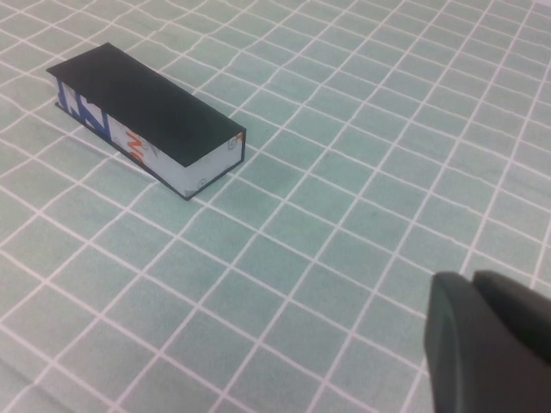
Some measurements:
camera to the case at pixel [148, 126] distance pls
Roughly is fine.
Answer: 0.42 m
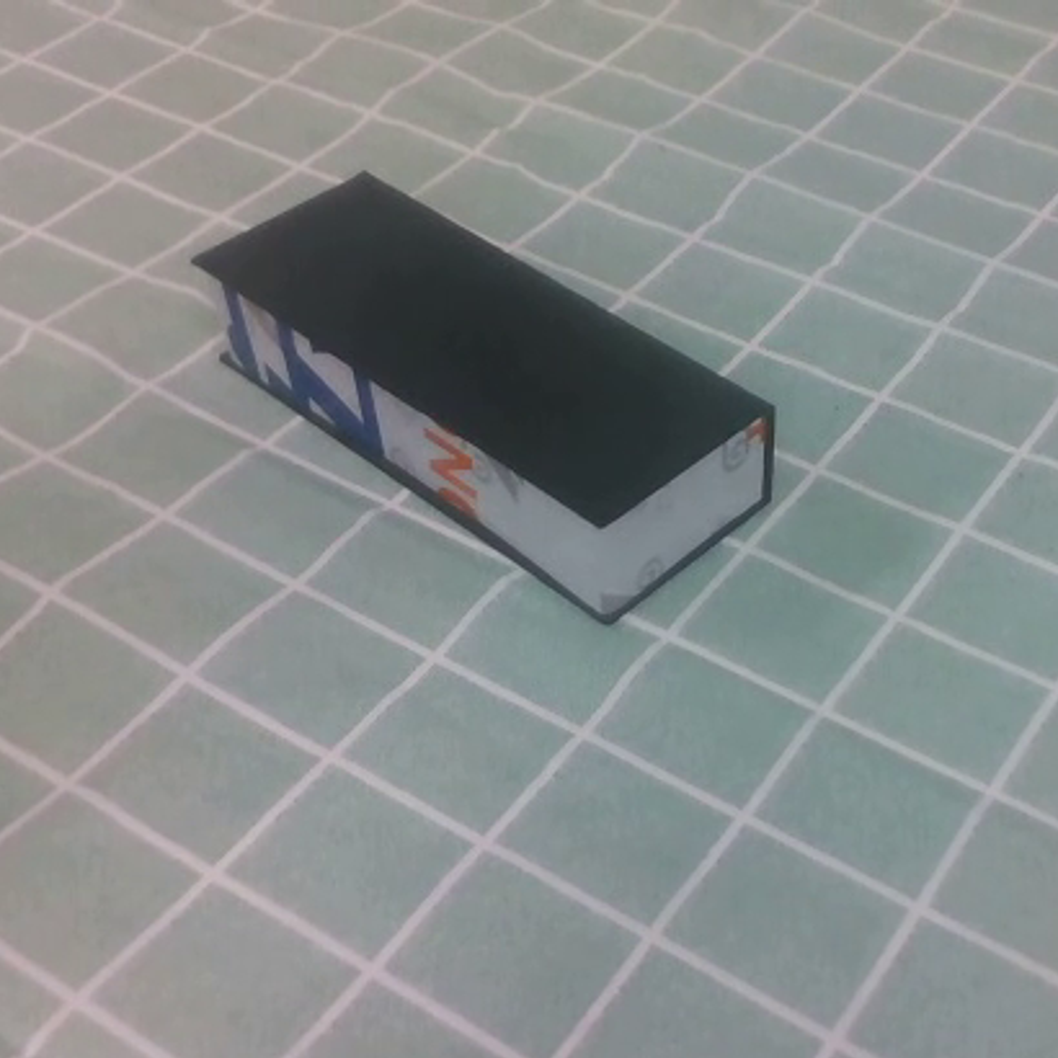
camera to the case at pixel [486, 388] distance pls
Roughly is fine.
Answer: 0.43 m
